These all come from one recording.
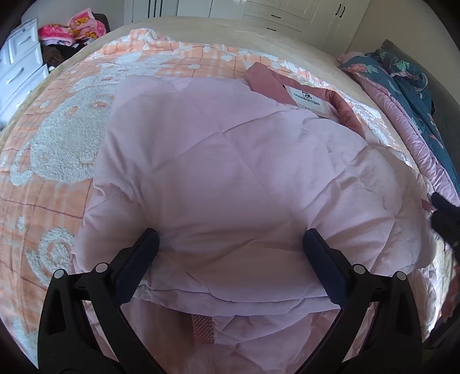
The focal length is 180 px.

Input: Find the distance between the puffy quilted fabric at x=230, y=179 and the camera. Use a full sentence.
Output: The depth of the puffy quilted fabric at x=230, y=179 is 110 millimeters.
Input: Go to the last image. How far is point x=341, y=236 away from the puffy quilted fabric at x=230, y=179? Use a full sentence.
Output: The distance separating point x=341, y=236 and the puffy quilted fabric at x=230, y=179 is roughly 85 millimeters.
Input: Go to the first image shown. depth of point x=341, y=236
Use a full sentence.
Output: Point x=341, y=236 has a depth from the camera of 98 millimeters.
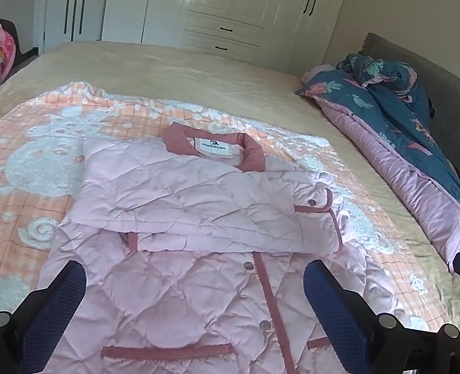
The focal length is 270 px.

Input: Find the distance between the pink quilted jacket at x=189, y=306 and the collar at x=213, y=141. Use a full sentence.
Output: A straight line from the pink quilted jacket at x=189, y=306 to the collar at x=213, y=141 would be 417 millimeters long.
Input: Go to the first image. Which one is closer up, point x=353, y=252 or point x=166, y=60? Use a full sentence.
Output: Point x=353, y=252 and point x=166, y=60 differ in depth, and the closer of them is point x=353, y=252.
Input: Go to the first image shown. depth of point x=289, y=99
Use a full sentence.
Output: Along the camera's viewing axis, point x=289, y=99 is 215 millimeters out.
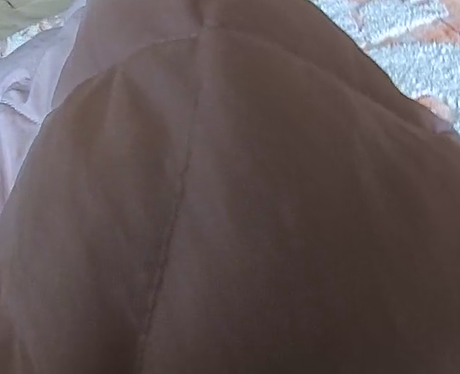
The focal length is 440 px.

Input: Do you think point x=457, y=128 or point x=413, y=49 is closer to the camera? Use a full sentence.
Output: In this photo, of point x=457, y=128 and point x=413, y=49, the one closer to the camera is point x=457, y=128.
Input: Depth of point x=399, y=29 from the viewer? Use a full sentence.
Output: Point x=399, y=29 has a depth from the camera of 248 millimeters.
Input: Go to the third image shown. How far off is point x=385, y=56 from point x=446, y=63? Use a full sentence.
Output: Point x=385, y=56 lies at a distance from point x=446, y=63 of about 39 millimeters.
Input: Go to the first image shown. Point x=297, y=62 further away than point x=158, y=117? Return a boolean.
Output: True
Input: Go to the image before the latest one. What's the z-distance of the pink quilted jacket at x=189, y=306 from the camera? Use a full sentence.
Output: From the lens, the pink quilted jacket at x=189, y=306 is about 301 millimeters away.
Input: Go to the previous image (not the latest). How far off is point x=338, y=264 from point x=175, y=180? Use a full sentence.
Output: distance from point x=175, y=180 to point x=338, y=264 is roughly 318 millimeters
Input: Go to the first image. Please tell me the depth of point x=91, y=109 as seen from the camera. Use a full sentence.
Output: By my estimate, point x=91, y=109 is 181 millimeters from the camera.
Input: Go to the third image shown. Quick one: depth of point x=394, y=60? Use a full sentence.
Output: The estimated depth of point x=394, y=60 from the camera is 234 millimeters.
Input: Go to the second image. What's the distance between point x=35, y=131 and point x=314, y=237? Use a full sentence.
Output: From point x=35, y=131 to point x=314, y=237 it is 625 millimeters.
